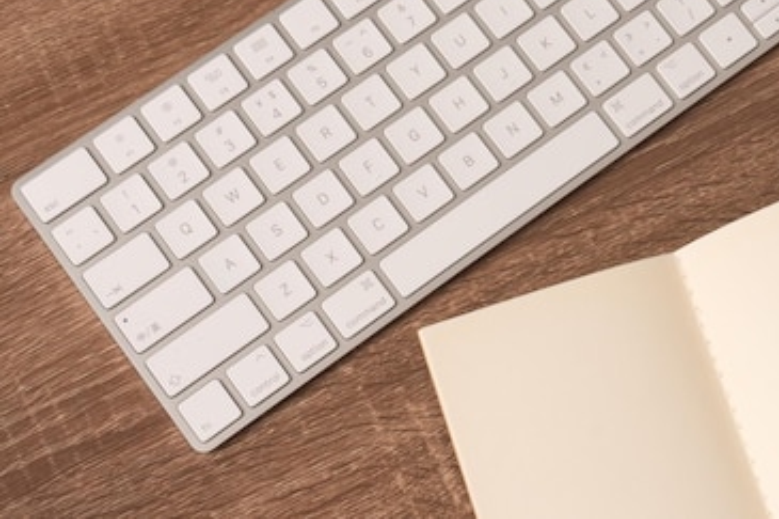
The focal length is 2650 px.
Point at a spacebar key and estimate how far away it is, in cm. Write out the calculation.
Location: (498, 203)
Endpoints: (391, 280), (607, 127)
Apparent span = sqrt((607 - 391)^2 + (280 - 127)^2) = 265 px
Real span: about 9.3 cm
Depth = focal length * real span / apparent span = 2650 * 9.3 / 265 = 93.0 cm
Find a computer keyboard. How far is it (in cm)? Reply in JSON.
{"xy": [423, 101], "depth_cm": 94.6}
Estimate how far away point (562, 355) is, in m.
0.91
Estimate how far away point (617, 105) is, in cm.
94.6
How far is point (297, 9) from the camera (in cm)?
95.8
